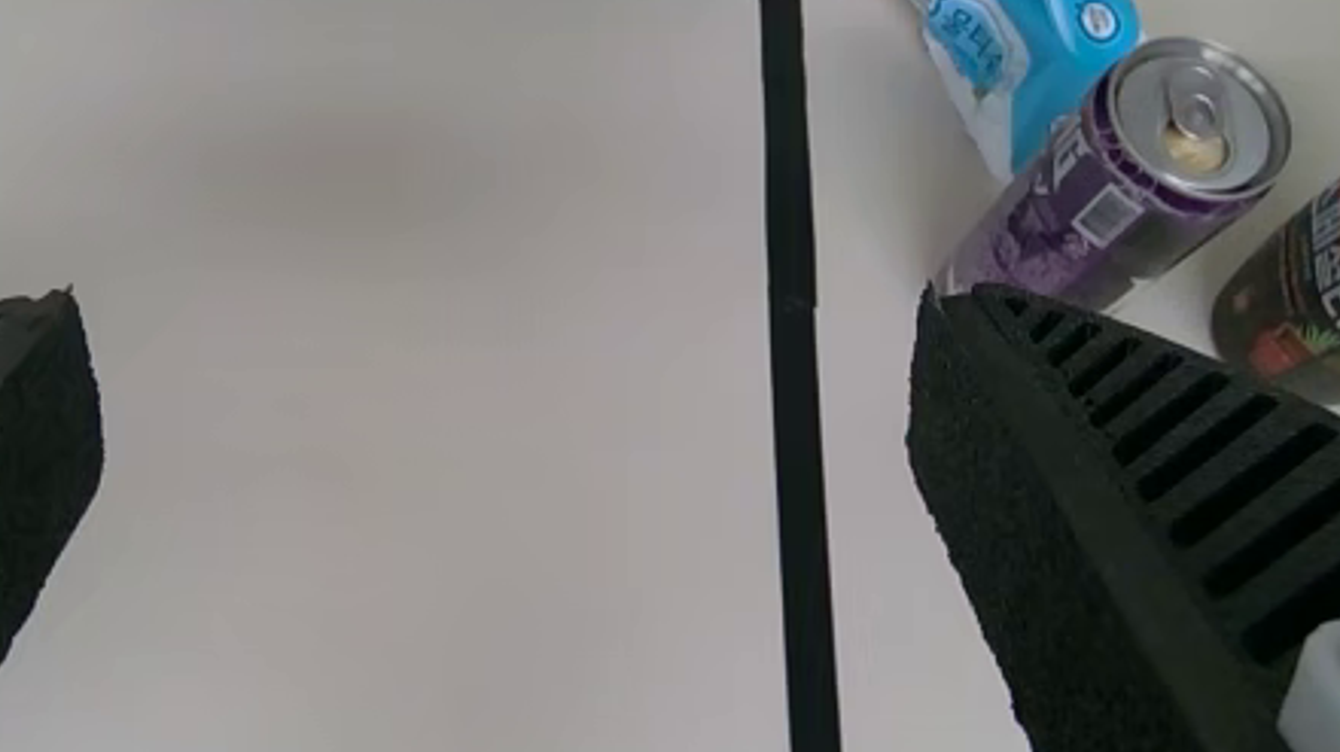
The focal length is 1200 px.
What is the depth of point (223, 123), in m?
0.487
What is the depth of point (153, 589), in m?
0.411
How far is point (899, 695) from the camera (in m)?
0.414
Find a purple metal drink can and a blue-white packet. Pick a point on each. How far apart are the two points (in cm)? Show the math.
Purple metal drink can: at (1174, 147), depth ≈ 33.9 cm
Blue-white packet: at (1024, 4), depth ≈ 47.0 cm
Gap across the image ≈ 6.7 cm
Depth gap = 47.0 - 33.9 = 13.1 cm
Total distance = √(gap across the image² + depth gap²) = √(6.7² + 13.1²) = 14.7 cm
